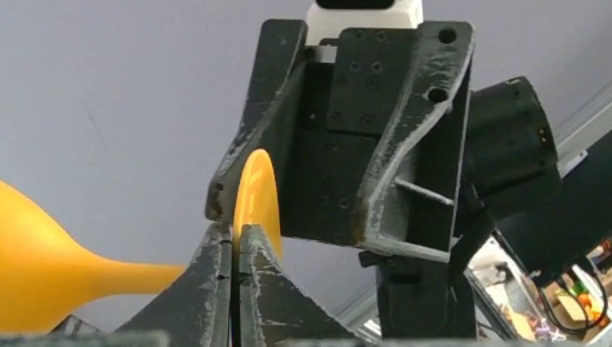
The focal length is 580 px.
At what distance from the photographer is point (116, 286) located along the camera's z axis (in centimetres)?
16.7

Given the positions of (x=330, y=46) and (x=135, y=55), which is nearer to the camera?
(x=330, y=46)

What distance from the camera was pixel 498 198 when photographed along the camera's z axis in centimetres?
33.3

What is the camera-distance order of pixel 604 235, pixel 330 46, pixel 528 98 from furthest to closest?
pixel 604 235
pixel 528 98
pixel 330 46

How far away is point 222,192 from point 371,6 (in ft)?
0.47

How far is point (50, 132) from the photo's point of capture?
2.118ft

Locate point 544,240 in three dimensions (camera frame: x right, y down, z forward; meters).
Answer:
(0.321, 0.091, 0.817)

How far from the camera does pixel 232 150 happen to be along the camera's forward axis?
8.19 inches

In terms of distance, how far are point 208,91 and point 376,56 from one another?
0.41 meters

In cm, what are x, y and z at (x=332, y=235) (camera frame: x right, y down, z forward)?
(1.1, 2.7, 25.2)

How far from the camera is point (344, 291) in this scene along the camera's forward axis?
32.80 inches

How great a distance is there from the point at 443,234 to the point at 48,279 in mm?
153

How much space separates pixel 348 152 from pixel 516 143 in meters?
0.11

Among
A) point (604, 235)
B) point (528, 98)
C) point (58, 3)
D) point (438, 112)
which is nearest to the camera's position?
point (438, 112)

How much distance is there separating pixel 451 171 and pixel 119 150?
1.675ft

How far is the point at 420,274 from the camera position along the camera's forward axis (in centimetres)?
33.2

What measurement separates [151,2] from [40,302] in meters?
0.49

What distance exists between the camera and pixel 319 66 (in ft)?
0.90

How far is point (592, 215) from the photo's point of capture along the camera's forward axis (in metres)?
0.79

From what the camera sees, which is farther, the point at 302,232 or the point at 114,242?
the point at 114,242

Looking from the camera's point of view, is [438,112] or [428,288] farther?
[428,288]

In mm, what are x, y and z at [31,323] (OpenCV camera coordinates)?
(-78, 43, 157)

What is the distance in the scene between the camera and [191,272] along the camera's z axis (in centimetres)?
10.5
